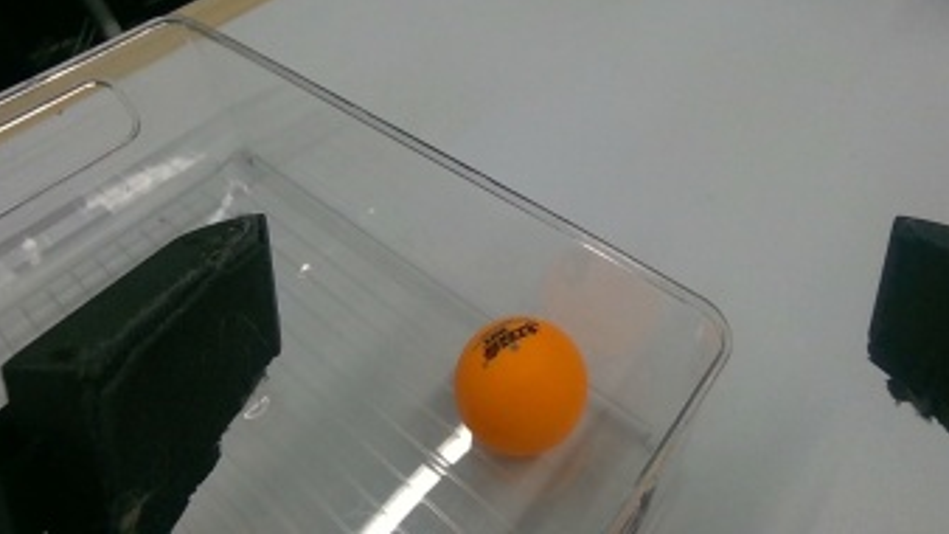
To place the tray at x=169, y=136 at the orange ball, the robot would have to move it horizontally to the right in the image.
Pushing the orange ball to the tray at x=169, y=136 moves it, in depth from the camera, farther
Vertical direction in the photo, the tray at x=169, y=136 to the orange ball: down.
